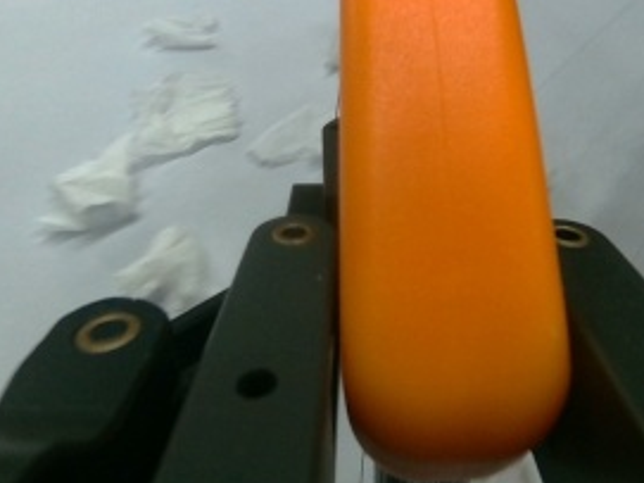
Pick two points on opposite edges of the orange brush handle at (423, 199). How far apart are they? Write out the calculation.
Real span ~ 2.9 cm
Opposite edges: (341, 199), (545, 199)
Span in the image = 545 - 341 = 204 px
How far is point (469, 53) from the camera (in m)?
0.080
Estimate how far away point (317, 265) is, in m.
0.076
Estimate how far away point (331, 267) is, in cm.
7.6
